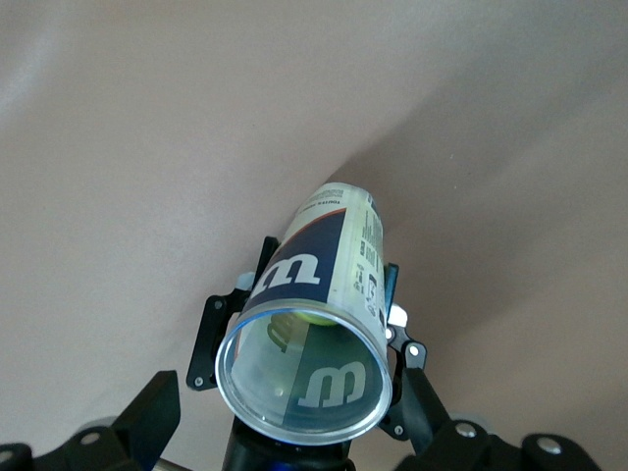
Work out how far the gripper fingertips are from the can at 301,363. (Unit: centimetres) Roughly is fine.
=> 8 centimetres
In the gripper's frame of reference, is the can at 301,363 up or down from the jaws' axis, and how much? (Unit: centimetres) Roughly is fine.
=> down: 3 centimetres
